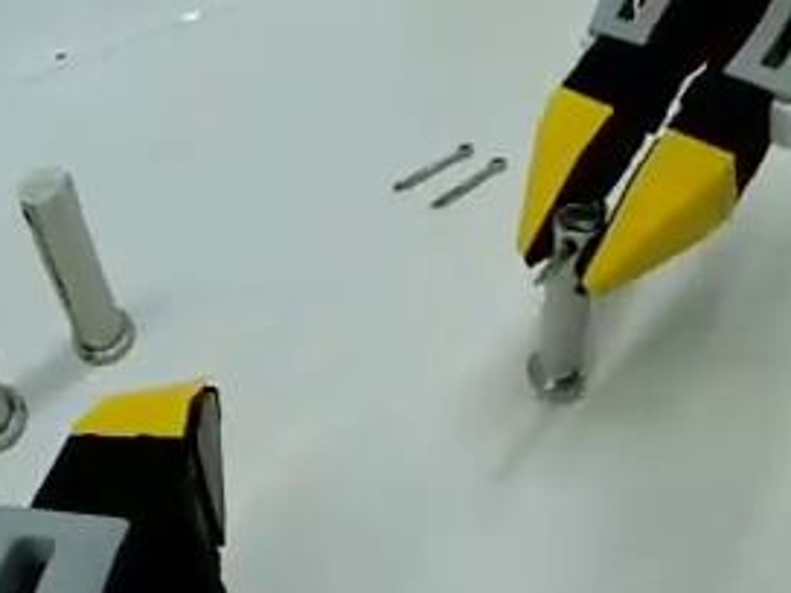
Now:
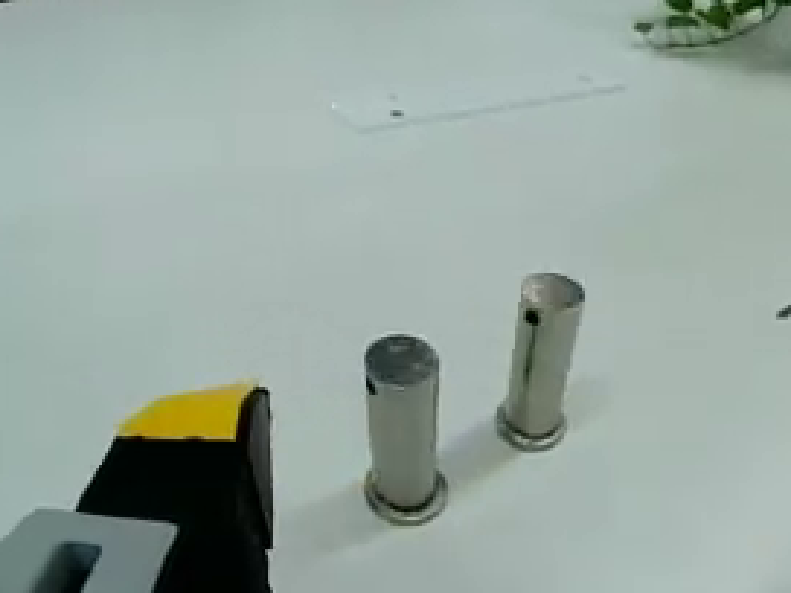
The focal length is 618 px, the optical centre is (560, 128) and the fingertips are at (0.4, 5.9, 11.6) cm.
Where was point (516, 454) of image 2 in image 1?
[87, 369]
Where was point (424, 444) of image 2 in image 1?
out of view
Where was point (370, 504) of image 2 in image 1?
out of view
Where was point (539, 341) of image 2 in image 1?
[50, 245]
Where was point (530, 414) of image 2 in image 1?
[84, 326]
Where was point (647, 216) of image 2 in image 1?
[276, 107]
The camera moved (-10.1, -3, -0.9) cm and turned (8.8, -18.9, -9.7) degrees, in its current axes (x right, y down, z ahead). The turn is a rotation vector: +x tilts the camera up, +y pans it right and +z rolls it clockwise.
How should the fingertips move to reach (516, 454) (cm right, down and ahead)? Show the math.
Same point in image 1: (87, 369)
Lens distortion: too large to triangulate
Depth: about 19.2 cm
Right of the camera: about -1.5 cm
Down from the camera: about 11.3 cm
Offset = (right, down, depth) - fingertips = (-1.5, 11.3, 19.2) - (0.4, 5.9, 11.6) = (-1.9, 5.4, 7.6) cm
If I closed now, would that point be between the fingertips? no
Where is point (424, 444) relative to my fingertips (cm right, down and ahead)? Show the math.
Same point in image 1: out of view, so can't triangulate
Depth: about 15.1 cm
Right of the camera: about -3.8 cm
Down from the camera: about 8.7 cm
Offset = (right, down, depth) - fingertips = (-3.8, 8.7, 15.1) - (0.4, 5.9, 11.6) = (-4.2, 2.8, 3.5) cm
If I closed now, would that point be between the fingertips? no
